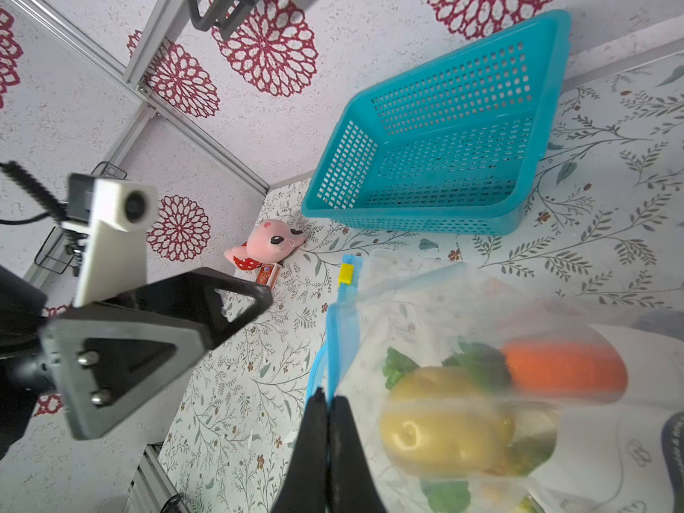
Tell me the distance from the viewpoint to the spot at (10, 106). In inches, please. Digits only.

21.2

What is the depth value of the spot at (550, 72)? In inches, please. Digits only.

11.9

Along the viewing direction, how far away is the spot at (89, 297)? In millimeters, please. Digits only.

166

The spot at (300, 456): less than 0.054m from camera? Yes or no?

No.

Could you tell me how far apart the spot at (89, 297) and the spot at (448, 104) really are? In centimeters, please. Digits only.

51.8

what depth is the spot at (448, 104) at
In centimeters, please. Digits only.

47.5

